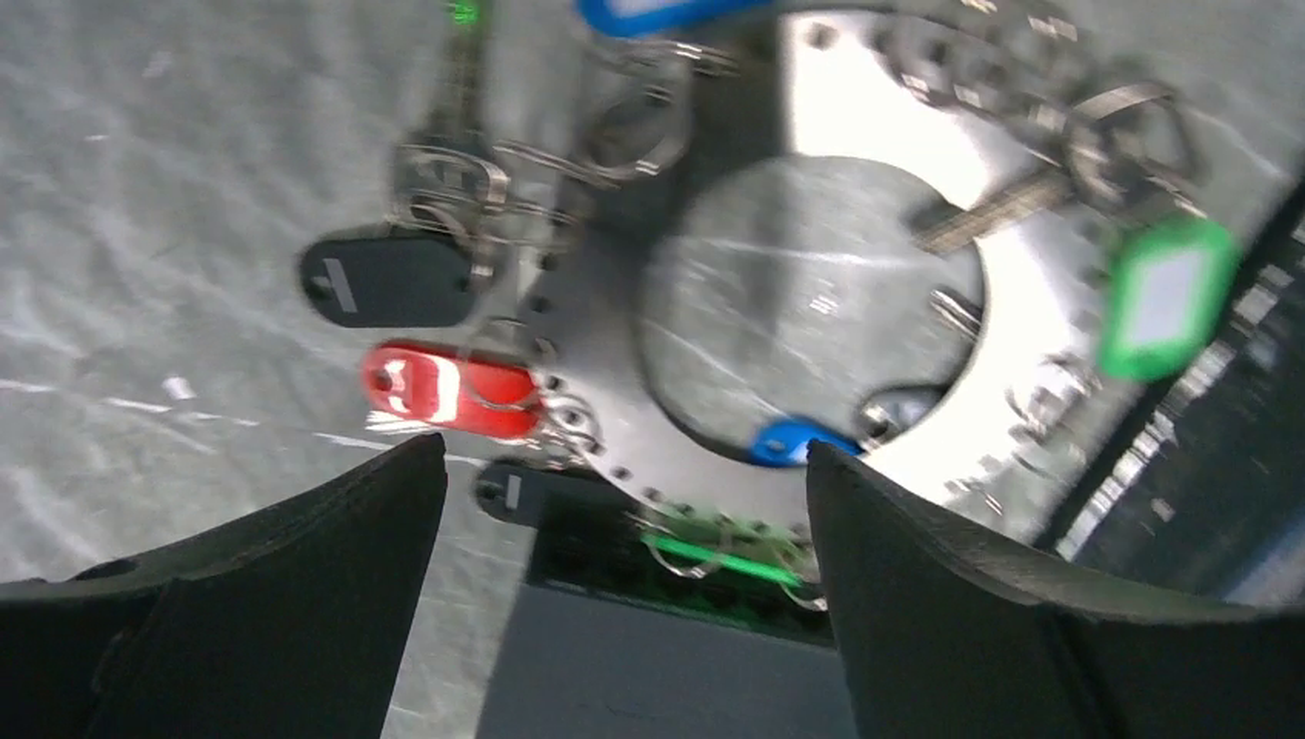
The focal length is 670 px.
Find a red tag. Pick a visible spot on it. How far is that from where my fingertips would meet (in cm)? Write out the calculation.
Where the fingertips would meet: pixel (623, 452), depth ≈ 14.9 cm
Red tag: pixel (414, 376), depth ≈ 17.7 cm
Ahead = object depth − fingertip depth = 17.7 − 14.9 = 2.8 cm
Right of the fingertips ≈ -5.7 cm
Down from the fingertips ≈ -1.7 cm
Straight-line distance = √(ahead² + right² + down²) = √(2.8² + (-5.7)² + (-1.7)²) = 6.6 cm
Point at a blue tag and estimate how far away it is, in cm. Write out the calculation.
Location: (785, 438)
Edges: (753, 442), (854, 442)
Apparent size = 854 − 753 = 101 px
Actual size ≈ 2.8 cm
Depth = focal length × actual size ÷ apparent size = 670 × 2.8 ÷ 101 = 18.6 cm
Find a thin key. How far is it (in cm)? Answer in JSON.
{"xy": [1039, 191], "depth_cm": 14.8}
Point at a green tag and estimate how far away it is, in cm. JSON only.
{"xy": [1181, 257], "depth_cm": 14.8}
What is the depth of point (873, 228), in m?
0.153
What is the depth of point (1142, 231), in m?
0.150
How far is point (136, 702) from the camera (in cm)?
6.1
